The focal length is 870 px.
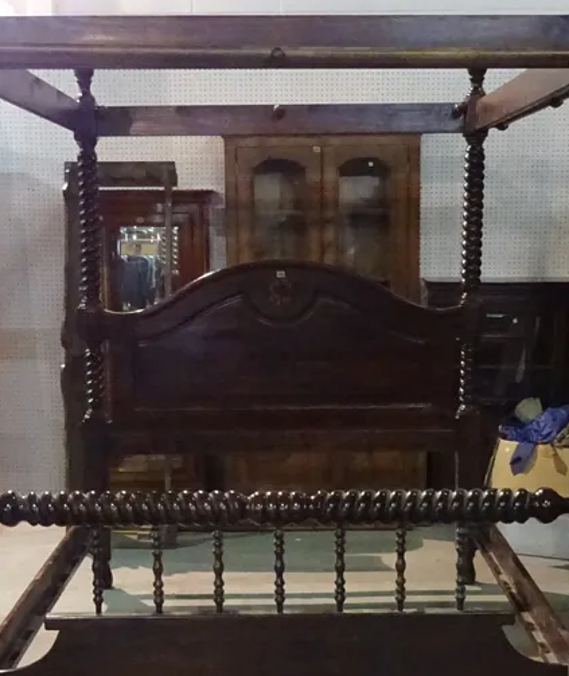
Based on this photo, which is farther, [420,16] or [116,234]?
[116,234]

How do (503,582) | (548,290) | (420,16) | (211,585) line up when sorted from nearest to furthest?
(420,16), (503,582), (211,585), (548,290)

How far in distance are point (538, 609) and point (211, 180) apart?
7.24 ft

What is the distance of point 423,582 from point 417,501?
1.37 meters

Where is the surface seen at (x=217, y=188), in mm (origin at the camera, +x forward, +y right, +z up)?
(3640, -283, 626)

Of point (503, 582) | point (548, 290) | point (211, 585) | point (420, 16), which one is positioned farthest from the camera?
point (548, 290)

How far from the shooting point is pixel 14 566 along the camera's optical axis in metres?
3.15

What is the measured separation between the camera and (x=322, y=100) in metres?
3.61

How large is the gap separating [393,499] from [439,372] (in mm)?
1150

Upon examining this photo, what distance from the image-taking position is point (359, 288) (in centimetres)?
277

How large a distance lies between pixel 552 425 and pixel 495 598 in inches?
28.2

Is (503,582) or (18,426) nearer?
(503,582)

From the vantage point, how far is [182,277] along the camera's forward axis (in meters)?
3.42

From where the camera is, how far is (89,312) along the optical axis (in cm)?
271

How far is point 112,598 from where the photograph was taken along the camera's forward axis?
9.22 ft

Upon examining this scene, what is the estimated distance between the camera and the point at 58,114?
2.50 meters

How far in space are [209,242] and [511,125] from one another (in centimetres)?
135

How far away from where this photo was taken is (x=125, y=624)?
1779mm

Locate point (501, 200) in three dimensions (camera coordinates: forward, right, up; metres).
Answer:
(3.66, 0.91, 0.58)

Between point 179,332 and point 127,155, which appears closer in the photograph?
point 179,332

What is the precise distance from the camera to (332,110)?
2692 millimetres

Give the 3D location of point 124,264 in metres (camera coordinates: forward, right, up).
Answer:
(3.40, -0.63, 0.29)

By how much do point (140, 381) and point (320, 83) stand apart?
1.56 metres
